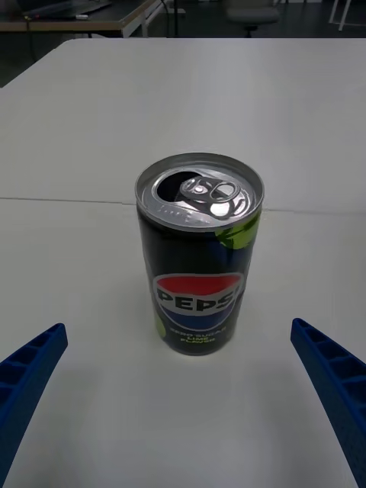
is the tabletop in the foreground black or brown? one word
White
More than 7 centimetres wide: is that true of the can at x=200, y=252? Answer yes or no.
no
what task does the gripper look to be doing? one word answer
Grasping
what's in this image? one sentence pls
An opened Pepsi lime flavor can stands upright on a white table between two blue gripper fingers, with a chair and another desk in the background.
